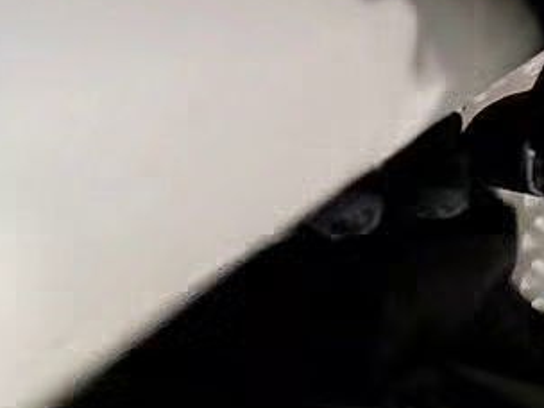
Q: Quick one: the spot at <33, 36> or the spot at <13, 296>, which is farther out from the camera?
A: the spot at <13, 296>
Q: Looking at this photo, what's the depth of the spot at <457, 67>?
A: 7.1 centimetres
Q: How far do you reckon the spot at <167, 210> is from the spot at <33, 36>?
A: 1.9 centimetres
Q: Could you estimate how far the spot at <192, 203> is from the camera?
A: 5.6 centimetres
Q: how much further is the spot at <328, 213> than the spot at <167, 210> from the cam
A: 3.1 centimetres
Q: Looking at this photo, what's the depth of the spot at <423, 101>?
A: 7.1 centimetres
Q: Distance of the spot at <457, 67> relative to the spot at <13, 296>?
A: 6.3 centimetres
